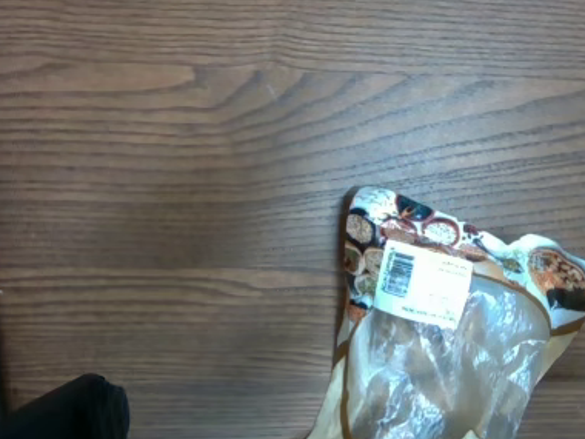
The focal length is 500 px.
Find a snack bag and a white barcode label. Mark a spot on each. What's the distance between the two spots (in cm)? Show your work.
Snack bag: at (470, 305), depth ≈ 27.2 cm
White barcode label: at (425, 276), depth ≈ 27.1 cm
Difference across the image ≈ 2.9 cm
Depth difference = 27.2 - 27.1 = 0.1 cm
Total distance = √(difference across the image² + depth difference²) = √(2.9² + 0.1²) = 2.9 cm
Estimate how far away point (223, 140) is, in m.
0.303
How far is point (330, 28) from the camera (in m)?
0.307
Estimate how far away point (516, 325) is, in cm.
27.3
